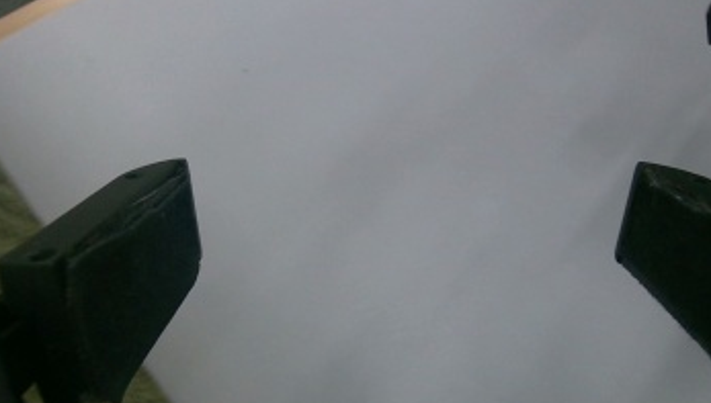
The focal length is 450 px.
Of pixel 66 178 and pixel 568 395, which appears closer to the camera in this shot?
pixel 568 395

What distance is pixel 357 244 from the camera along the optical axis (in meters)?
0.245

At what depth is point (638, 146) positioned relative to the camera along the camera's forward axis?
26.7 cm

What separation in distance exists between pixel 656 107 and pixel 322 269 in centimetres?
23.9

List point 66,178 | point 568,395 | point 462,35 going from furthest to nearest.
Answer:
point 462,35
point 66,178
point 568,395

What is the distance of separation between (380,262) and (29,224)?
0.578 feet

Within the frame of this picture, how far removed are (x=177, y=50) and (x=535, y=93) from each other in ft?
0.781

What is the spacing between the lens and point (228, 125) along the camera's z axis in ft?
0.903

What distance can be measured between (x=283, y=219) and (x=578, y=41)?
235mm

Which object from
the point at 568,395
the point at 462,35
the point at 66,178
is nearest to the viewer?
the point at 568,395

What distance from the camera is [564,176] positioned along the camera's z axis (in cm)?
25.9

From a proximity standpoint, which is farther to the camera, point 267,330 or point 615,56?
point 615,56

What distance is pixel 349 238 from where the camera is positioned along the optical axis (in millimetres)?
246

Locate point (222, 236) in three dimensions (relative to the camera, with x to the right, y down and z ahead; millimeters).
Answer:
(-72, 19, 248)

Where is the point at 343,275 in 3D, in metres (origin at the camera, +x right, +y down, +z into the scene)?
(-0.006, 0.039, 0.239)

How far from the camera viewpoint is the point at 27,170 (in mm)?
262

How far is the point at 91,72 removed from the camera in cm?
29.1

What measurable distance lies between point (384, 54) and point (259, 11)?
0.310 ft

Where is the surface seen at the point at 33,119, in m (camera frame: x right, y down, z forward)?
(-0.194, -0.050, 0.276)

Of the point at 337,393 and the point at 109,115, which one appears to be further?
the point at 109,115

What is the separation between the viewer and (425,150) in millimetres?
266

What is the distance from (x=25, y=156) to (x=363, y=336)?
0.220 metres

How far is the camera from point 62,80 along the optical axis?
28.8 centimetres
